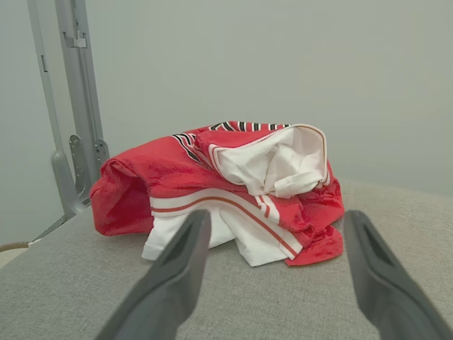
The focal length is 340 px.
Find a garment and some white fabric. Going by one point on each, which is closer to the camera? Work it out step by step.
Garment: pixel (238, 169), depth ≈ 26.7 cm
White fabric: pixel (277, 166), depth ≈ 29.6 cm
Depths: 26.7 < 29.6
Answer: garment
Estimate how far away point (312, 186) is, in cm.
29.7
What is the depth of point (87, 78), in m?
0.76
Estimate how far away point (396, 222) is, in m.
0.38
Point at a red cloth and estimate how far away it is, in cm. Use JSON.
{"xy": [162, 169], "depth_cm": 27.9}
